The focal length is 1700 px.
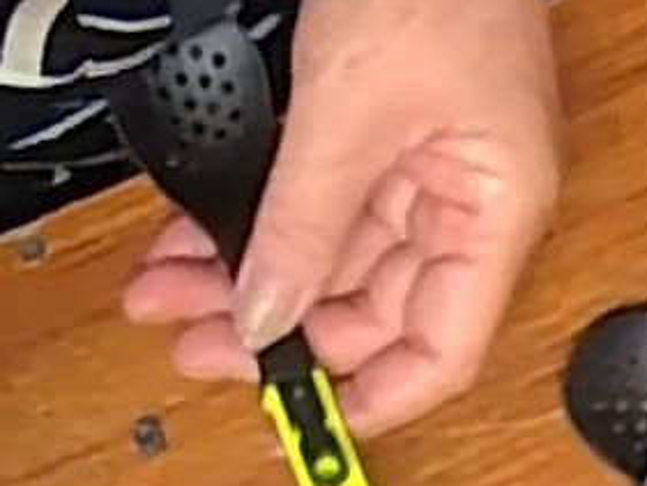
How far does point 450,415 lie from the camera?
440 millimetres

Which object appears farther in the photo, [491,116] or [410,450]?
[410,450]

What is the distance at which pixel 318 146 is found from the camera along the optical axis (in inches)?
15.70

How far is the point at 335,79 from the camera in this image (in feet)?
1.302

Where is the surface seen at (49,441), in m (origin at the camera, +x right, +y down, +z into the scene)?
(-0.069, 0.050, 0.443)

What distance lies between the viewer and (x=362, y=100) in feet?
1.296

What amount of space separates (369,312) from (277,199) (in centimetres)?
3.9

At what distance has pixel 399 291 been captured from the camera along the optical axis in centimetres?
41.8

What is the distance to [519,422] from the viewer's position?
1.437 feet

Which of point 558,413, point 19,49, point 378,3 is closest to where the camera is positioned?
point 19,49

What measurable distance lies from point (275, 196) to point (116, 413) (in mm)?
80

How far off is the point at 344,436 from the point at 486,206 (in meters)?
0.065

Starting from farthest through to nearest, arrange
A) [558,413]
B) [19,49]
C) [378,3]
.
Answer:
1. [558,413]
2. [378,3]
3. [19,49]

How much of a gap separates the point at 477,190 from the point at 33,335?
130 mm

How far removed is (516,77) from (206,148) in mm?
93

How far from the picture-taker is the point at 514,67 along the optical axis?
39.5cm

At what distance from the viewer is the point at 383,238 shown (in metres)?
0.429

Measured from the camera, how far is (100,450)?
0.441 meters

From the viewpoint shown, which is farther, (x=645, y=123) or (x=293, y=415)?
(x=645, y=123)

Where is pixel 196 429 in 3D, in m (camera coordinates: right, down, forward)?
(-0.032, 0.048, 0.442)

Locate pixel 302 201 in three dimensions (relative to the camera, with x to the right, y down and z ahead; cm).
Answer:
(-0.5, -1.0, 40.1)

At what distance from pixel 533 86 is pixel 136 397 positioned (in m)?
0.132

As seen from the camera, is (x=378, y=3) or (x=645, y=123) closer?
(x=378, y=3)
